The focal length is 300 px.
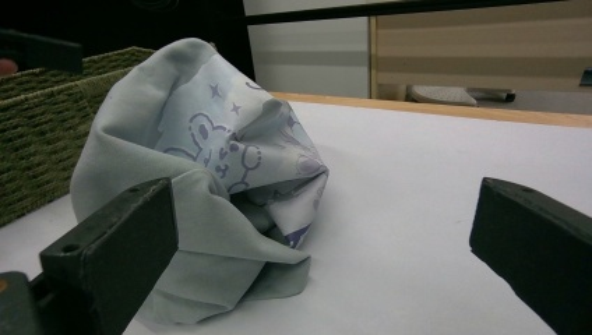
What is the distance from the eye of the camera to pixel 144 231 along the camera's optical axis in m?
0.075

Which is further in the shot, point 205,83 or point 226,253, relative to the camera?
point 205,83

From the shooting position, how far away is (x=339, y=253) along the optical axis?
0.236 m

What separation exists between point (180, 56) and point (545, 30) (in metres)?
1.456

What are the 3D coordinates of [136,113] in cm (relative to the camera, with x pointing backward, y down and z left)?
(-18.6, -3.3, 9.8)

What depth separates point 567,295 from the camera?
0.065 meters

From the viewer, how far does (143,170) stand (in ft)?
0.576

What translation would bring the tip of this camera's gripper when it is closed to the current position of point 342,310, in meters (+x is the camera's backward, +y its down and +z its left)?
(-0.081, 0.085, -0.021)

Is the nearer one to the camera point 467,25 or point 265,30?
point 467,25

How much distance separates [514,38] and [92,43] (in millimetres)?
1676

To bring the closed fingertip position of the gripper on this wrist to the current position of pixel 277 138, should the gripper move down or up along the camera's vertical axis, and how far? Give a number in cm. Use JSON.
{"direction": "up", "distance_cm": 2.8}

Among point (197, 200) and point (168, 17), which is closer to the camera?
point (197, 200)

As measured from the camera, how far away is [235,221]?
192 mm

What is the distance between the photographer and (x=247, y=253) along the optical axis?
19.9 centimetres

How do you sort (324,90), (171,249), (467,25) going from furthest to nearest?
(324,90) > (467,25) > (171,249)

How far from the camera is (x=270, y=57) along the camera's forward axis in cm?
177.1

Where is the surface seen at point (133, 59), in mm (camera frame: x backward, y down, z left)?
(-651, -233, 350)

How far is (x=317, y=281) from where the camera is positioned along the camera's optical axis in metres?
0.216

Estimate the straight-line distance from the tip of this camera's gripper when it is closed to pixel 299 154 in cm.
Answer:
12.4

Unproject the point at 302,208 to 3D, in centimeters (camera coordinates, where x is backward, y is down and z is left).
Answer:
(-23.2, 3.2, -0.5)

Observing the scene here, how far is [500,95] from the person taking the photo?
1730 mm

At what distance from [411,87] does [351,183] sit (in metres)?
1.742

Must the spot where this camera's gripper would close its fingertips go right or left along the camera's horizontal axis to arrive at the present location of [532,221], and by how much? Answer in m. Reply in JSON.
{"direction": "right", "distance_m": 0.047}

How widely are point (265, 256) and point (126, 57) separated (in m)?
0.622

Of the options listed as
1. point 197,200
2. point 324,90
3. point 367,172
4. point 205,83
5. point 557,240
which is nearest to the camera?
point 557,240

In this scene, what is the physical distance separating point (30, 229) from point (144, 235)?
34.8 cm

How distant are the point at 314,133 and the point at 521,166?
0.797 ft
